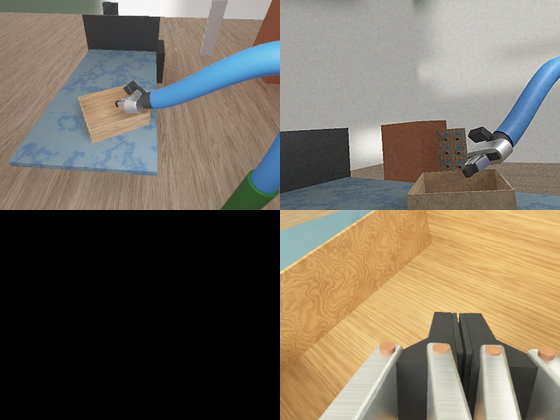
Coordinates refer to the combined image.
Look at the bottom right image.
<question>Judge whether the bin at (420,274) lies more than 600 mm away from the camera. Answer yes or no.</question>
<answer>no</answer>
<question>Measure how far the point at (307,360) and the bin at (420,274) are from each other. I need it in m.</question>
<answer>0.129 m</answer>
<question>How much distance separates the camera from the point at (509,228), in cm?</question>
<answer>20.4 cm</answer>
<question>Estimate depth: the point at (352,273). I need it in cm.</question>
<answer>22.1 cm</answer>
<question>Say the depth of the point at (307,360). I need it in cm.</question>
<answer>21.5 cm</answer>
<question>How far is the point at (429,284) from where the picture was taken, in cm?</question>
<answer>24.3 cm</answer>
